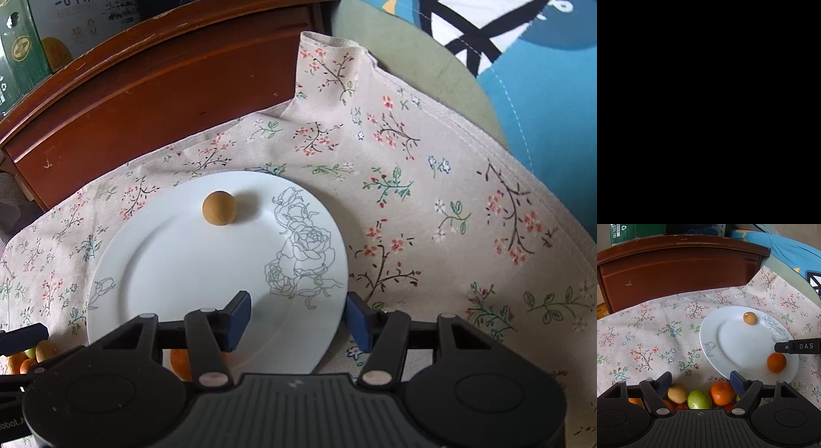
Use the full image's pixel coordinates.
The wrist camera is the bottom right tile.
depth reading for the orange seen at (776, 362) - 17.9 centimetres
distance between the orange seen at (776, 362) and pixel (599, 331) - 36.3 centimetres
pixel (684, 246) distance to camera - 22.2 centimetres
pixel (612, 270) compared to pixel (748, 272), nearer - pixel (612, 270)
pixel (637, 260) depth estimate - 20.6 centimetres
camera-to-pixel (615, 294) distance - 23.2 centimetres
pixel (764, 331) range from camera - 26.3 centimetres
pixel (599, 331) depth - 21.5 centimetres
